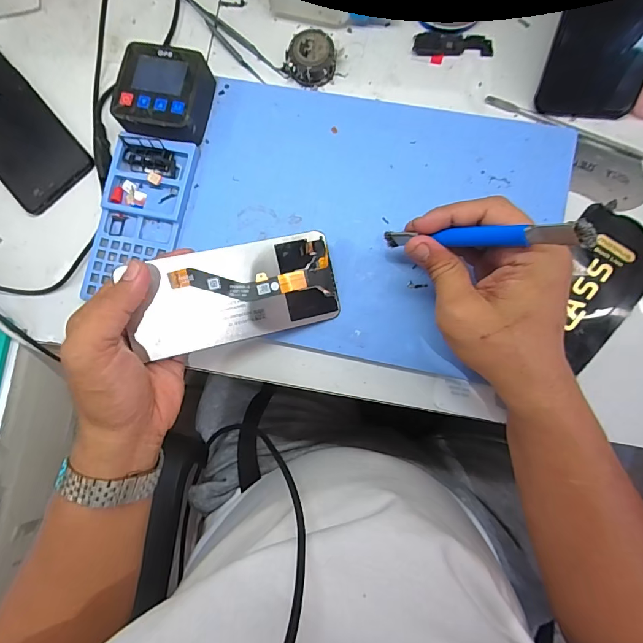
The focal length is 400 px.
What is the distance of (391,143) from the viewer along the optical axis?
0.344m

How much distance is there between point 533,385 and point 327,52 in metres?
0.314

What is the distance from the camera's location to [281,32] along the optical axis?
0.370 meters

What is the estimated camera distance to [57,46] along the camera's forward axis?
0.384 metres

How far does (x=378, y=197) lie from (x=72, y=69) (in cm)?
31.8

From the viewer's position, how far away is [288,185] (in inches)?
13.58

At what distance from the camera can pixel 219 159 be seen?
1.150ft

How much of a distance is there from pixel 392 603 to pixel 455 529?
9.3cm

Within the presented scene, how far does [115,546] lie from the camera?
0.286 meters

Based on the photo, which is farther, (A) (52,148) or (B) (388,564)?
(A) (52,148)

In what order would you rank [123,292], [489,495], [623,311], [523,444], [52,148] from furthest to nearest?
[489,495] → [52,148] → [623,311] → [523,444] → [123,292]

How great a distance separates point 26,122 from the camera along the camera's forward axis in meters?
0.365

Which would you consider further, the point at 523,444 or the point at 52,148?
the point at 52,148

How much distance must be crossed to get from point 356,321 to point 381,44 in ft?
0.844

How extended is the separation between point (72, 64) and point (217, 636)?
0.483 m

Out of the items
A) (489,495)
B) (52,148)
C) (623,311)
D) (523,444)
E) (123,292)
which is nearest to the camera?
(123,292)

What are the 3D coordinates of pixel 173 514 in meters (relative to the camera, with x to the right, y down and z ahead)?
(-0.161, 0.210, 0.434)

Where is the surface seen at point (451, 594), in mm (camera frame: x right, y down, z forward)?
(90, 189, 277)

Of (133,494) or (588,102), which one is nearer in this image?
(133,494)

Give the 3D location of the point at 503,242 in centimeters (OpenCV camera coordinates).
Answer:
(10.5, -4.6, 23.0)

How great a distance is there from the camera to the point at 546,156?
333 mm

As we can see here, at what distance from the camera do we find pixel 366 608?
26.2 cm

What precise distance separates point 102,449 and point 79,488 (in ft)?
0.116
